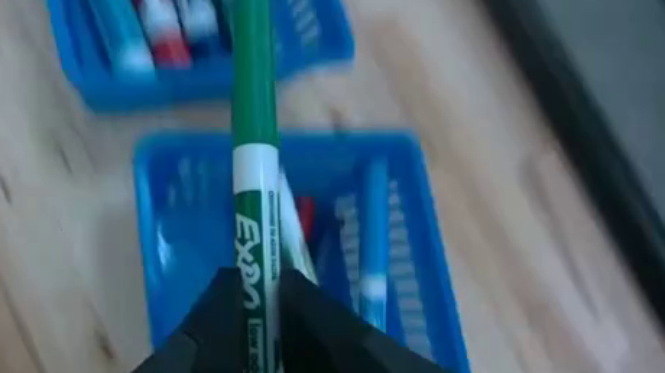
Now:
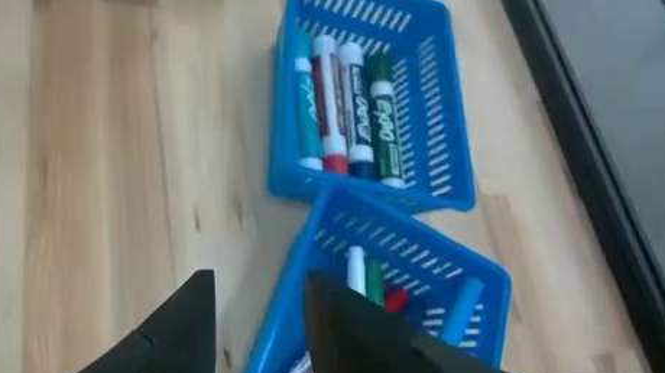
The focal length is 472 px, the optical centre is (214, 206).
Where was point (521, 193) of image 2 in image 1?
[410, 6]
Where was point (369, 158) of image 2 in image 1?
[211, 21]
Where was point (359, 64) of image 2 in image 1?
out of view
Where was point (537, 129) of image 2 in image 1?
out of view
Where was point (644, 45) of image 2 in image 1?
out of view
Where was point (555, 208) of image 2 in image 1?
[451, 14]
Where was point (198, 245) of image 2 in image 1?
[15, 215]
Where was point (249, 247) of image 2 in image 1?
[88, 193]
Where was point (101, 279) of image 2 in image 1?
out of view
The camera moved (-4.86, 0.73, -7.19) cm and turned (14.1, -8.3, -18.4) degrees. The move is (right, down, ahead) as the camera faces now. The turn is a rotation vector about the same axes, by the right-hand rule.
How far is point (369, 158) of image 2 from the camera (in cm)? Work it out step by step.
Match in image 1: (211, 21)
Lens distortion: small
Without the rotation = (211, 21) rotated by (-14.1, 8.3, 18.4) degrees = (315, 161)
Disparity in x = 315 - 369 = -54 px
Pixels from centre = 315 - 214 = 101 px
Depth = (focal length × move right - pixels from centre × move ahead) / disparity = (472 × (-4.86) - 101 × (-7.19)) / (-54) = (-2293.92 - (-726.19)) / (-54) = -1567.73 / (-54) = 29.0 cm
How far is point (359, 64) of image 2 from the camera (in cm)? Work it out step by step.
Match in image 1: out of view, so can't triangulate
Depth ≈ 32.4 cm
